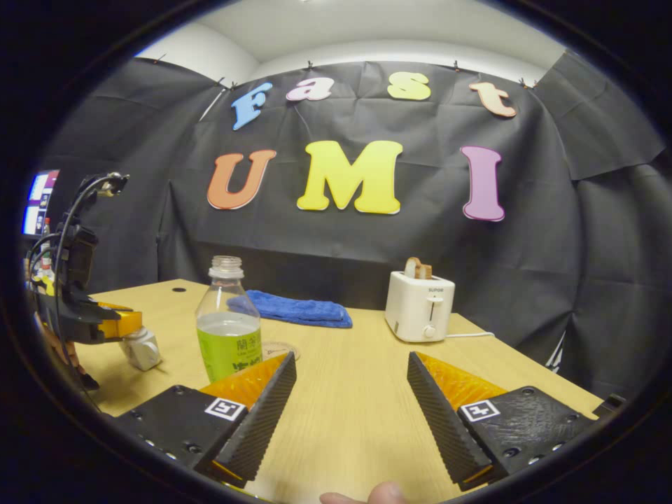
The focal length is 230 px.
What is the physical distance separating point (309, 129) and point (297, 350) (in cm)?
91.9

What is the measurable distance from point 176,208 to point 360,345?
1.116m

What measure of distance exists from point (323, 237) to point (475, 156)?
639 mm

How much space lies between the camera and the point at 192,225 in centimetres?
88.1

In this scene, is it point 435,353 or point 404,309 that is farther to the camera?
point 404,309

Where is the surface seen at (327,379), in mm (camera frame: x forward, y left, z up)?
(293, 18, -221)

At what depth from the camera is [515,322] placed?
0.562 m

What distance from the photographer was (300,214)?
76.6cm

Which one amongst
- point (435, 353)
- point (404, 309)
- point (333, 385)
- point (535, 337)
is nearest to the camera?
point (333, 385)

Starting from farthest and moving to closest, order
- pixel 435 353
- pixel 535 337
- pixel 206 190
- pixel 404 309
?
pixel 206 190 → pixel 535 337 → pixel 404 309 → pixel 435 353

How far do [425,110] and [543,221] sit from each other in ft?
2.276

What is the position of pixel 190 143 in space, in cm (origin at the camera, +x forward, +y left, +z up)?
(100.9, 91.7, 75.6)

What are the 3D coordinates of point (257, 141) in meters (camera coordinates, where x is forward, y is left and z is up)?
(0.879, 0.371, 0.574)

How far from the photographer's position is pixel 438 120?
2.305 ft

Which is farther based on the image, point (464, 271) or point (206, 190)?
point (206, 190)

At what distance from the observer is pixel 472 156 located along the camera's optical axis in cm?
62.1

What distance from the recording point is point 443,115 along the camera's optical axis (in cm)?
69.8

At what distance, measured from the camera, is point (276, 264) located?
767mm

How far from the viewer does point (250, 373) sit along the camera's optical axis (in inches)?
4.24

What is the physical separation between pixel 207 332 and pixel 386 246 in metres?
0.612

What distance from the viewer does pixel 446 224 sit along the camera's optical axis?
638 millimetres

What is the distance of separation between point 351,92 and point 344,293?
3.418 ft
